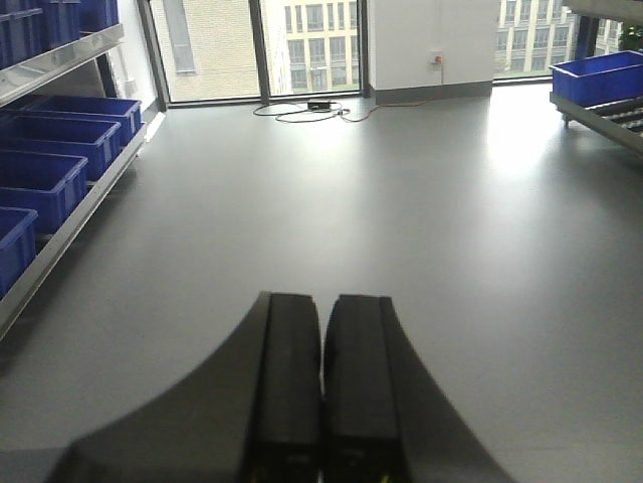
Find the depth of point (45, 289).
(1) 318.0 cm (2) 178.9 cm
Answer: (2)
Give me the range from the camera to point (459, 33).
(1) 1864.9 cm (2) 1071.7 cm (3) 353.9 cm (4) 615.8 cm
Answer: (3)
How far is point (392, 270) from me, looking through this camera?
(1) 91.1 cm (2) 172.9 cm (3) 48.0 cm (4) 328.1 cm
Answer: (2)
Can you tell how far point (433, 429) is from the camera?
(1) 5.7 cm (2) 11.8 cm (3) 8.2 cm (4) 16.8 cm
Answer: (3)
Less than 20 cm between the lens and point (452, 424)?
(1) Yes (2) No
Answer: (1)
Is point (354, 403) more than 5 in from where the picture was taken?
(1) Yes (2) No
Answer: (2)
